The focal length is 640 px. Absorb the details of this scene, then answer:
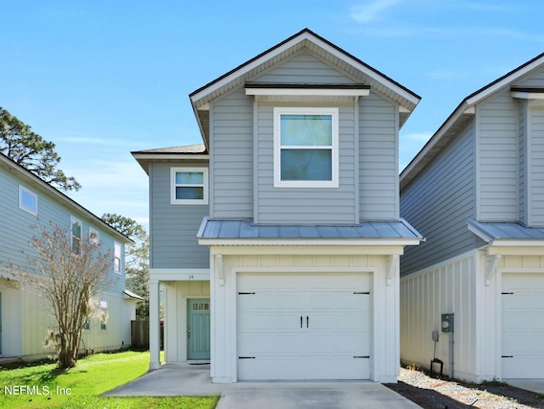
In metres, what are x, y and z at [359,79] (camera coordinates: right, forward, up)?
(1.65, 12.07, 2.36)

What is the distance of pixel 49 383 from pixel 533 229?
9988 mm

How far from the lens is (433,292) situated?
48.1ft

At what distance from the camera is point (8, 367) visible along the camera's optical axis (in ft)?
52.7

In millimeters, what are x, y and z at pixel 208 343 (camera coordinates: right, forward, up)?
(-1678, 16921, -3686)

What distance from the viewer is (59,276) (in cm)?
1606

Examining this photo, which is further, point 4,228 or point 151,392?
point 4,228

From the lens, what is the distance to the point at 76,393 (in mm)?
11263

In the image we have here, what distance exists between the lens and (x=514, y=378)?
1202cm

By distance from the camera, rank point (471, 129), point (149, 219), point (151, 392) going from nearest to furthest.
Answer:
point (151, 392) < point (471, 129) < point (149, 219)

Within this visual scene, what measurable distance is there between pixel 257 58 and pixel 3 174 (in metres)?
9.17

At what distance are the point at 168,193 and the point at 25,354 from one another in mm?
6829

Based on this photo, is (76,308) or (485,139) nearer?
(485,139)

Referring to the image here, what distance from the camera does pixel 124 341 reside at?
2935cm

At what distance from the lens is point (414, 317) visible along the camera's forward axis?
16.0 meters

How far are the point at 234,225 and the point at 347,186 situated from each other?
2195mm

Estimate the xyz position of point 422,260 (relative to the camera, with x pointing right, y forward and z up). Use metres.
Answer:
(3.76, 15.95, -1.39)

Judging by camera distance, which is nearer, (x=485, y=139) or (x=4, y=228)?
(x=485, y=139)

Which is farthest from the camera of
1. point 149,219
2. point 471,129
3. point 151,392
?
point 149,219

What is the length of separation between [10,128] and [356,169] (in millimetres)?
29473

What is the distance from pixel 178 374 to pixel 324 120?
20.9ft

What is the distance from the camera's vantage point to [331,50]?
1185 cm

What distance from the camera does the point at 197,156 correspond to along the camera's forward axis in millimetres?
15733
